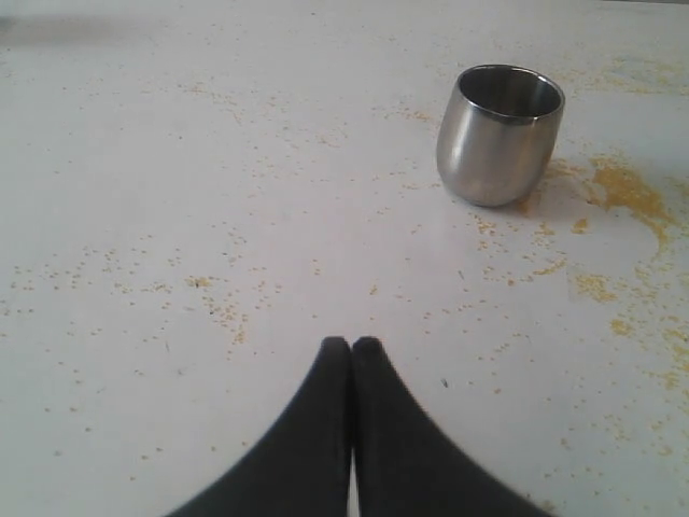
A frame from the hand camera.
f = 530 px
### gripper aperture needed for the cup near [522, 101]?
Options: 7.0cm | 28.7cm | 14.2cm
7.0cm

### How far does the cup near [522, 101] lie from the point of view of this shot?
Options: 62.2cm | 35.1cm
35.1cm

